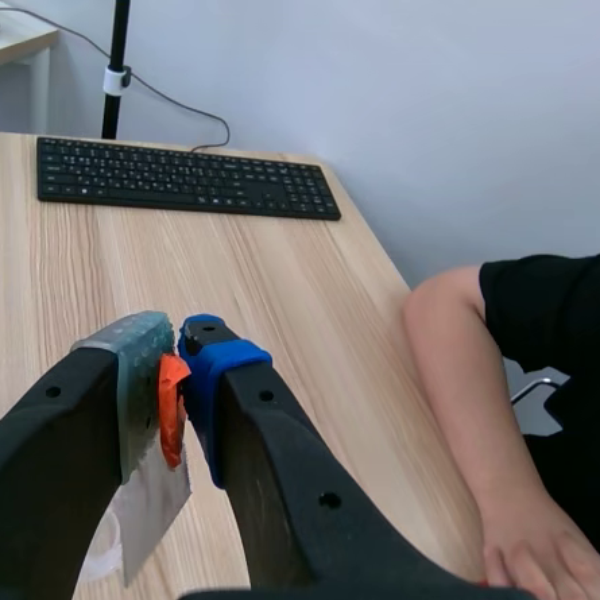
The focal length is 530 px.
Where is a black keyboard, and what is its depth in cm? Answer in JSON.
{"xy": [78, 171], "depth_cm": 66.4}
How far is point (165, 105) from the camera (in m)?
0.943
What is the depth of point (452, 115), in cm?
72.1
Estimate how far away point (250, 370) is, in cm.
10.1
